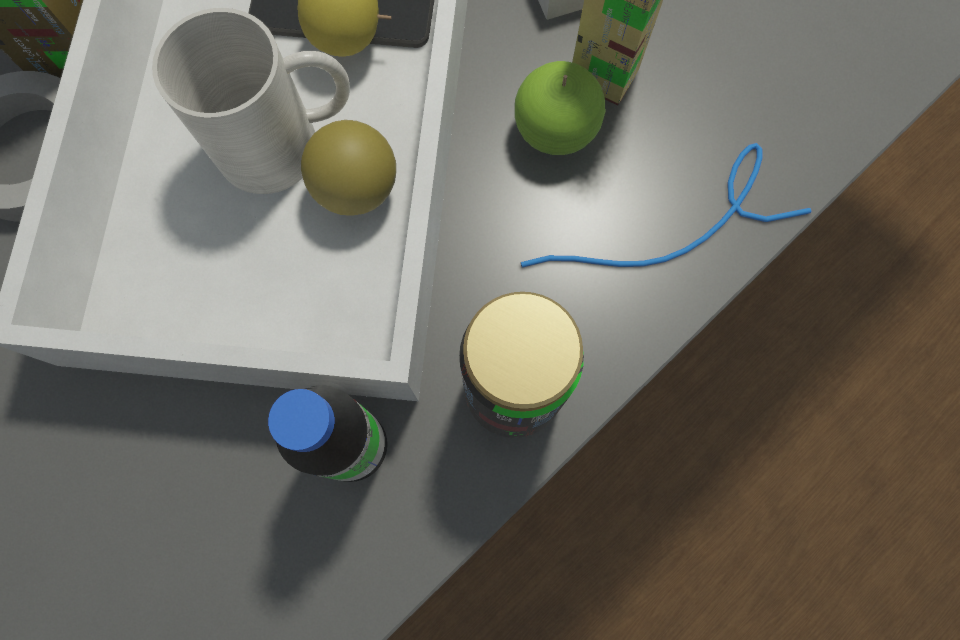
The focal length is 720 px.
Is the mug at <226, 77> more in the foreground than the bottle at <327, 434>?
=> Nope
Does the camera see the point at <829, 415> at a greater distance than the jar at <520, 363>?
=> Yep
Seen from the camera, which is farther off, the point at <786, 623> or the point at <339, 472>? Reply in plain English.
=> As for the point at <786, 623> and the point at <339, 472>, the farther away is the point at <786, 623>.
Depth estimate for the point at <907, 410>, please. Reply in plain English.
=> In this image, the depth of the point at <907, 410> is roughly 1401 mm.
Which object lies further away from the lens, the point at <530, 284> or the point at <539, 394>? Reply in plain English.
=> In terms of distance to the camera, between the point at <530, 284> and the point at <539, 394> the larger belongs to the point at <530, 284>.
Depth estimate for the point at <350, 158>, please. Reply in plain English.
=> Measured from the camera, the point at <350, 158> is 477 mm away.
